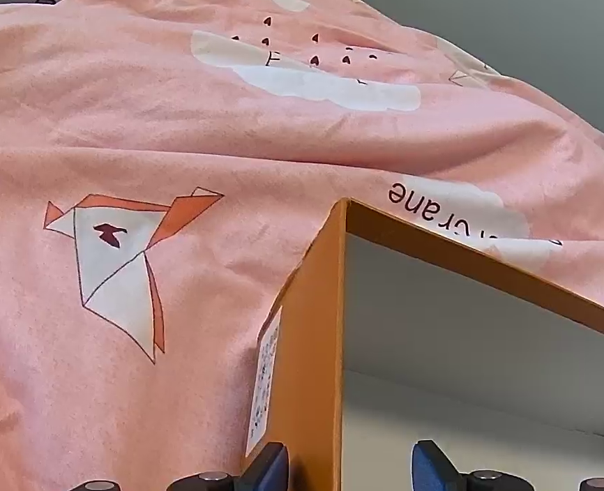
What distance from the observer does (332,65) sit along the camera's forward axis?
1.754ft

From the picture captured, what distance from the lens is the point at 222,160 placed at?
1.059 feet

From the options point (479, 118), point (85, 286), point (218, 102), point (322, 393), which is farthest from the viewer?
point (479, 118)

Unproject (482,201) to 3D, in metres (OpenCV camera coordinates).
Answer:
(0.150, -0.040, 0.415)

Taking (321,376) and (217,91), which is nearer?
(321,376)

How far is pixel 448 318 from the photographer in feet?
0.802

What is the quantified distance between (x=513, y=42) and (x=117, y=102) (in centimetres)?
170.6

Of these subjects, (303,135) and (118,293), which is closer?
(118,293)

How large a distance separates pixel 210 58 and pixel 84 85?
131 millimetres

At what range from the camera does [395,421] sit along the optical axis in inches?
10.62

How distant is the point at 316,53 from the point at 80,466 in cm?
50.5

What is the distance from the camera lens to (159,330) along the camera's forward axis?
0.778ft

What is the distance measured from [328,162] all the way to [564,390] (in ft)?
0.740

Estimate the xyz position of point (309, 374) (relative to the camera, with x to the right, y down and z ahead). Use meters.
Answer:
(0.002, 0.042, 0.167)

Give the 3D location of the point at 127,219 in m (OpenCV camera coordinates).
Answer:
(-0.098, -0.017, 0.279)

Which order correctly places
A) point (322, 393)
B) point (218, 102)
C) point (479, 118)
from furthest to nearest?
point (479, 118) → point (218, 102) → point (322, 393)

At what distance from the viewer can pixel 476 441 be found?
280 millimetres

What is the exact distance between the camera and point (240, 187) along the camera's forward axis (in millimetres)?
325

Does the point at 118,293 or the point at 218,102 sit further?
the point at 218,102

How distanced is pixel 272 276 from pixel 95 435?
15.1 centimetres

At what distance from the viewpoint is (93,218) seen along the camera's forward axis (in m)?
0.267

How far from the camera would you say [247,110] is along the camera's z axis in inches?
13.72

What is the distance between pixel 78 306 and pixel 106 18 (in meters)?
0.264
